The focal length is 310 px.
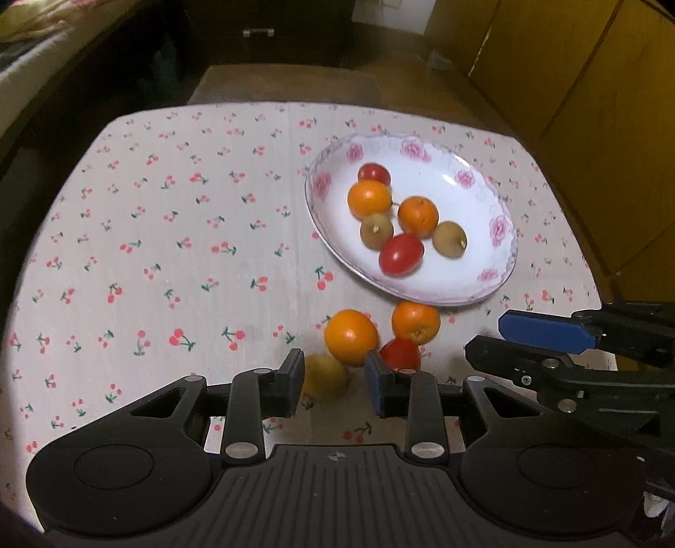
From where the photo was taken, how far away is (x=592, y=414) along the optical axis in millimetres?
81

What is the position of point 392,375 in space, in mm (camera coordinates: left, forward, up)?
(-21, 113, -34)

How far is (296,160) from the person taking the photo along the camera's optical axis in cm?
29.1

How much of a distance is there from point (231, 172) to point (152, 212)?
0.083 m

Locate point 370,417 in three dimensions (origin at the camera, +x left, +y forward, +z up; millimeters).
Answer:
(-22, 193, -86)

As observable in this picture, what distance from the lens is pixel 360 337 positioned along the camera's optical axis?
0.189 metres

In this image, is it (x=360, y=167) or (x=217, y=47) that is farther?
(x=217, y=47)

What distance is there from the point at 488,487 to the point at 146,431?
0.076 m

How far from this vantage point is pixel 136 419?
0.064 meters

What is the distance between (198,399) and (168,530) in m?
0.051

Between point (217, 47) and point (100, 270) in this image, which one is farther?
point (217, 47)

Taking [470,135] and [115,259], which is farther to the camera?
[470,135]

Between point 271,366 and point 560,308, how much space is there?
0.277 meters

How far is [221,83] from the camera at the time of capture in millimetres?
370

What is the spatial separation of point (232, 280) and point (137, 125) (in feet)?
0.851

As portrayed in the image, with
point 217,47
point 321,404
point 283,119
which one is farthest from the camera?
point 217,47

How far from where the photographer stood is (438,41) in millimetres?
987

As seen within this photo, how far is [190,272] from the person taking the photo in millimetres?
215

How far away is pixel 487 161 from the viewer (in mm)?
346

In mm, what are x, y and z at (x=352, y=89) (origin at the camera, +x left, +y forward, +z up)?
(-24, 401, 288)

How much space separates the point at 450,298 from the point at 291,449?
0.576 feet

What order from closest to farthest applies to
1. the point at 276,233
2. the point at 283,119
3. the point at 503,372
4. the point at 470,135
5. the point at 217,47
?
1. the point at 503,372
2. the point at 276,233
3. the point at 283,119
4. the point at 470,135
5. the point at 217,47

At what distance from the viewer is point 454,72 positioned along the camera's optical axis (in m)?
0.965
